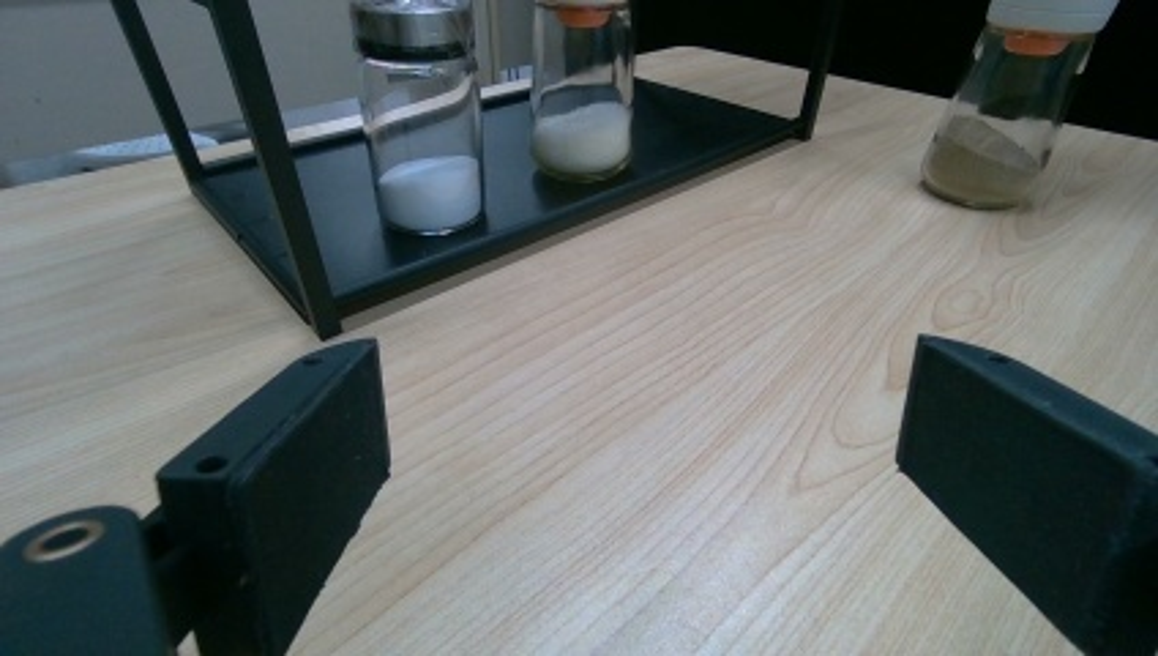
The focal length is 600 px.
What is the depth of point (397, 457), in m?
0.209
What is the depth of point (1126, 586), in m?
0.063
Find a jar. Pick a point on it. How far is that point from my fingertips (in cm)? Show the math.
Where the fingertips would meet: at (629, 368), depth ≈ 11.4 cm
Jar: at (411, 34), depth ≈ 26.0 cm
Forward = object depth - fingertip depth = 26.0 - 11.4 = 14.6 cm
Right of the fingertips ≈ -8.4 cm
Down from the fingertips ≈ -13.7 cm
Straight-line distance = √(forward² + right² + down²) = √(14.6² + (-8.4)² + (-13.7)²) = 21.7 cm
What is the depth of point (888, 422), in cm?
22.7
